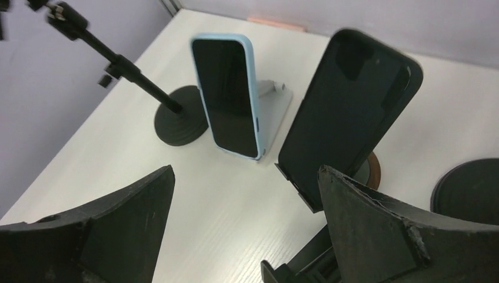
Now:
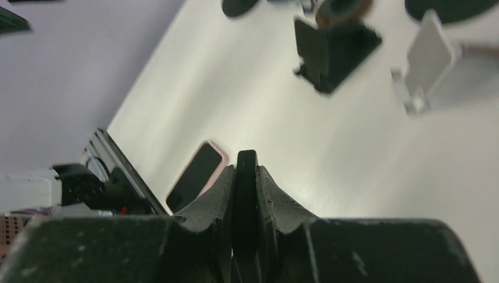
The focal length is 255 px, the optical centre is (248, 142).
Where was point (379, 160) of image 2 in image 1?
out of view
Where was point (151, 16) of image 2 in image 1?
[56, 105]
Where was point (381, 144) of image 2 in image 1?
out of view
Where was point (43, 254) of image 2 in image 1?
on the gripper
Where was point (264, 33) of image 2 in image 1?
[209, 187]
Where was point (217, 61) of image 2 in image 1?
hidden
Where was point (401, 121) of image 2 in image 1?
out of view
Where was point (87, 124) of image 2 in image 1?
out of view
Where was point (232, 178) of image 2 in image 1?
on the gripper
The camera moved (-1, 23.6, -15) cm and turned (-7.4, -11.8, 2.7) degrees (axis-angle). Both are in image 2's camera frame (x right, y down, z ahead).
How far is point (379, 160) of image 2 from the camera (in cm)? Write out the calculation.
In image 1: out of view, so can't triangulate
Estimated depth ~ 32.2 cm
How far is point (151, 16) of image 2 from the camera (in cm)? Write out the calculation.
In image 1: (56, 105)
Lens distortion: small
Without the rotation = (56, 105) rotated by (7.4, 11.8, -2.7) degrees = (123, 84)
Shift in y = 84 - 16 = 68 px
Pixels from centre = 84 - 142 = -58 px
Depth = (focal length * move down - pixels from centre * move ahead) / shift = (255 * 23.6 - (-58) * (-15)) / 68 = (6018 - 870) / 68 = 5148 / 68 = 75.7 cm
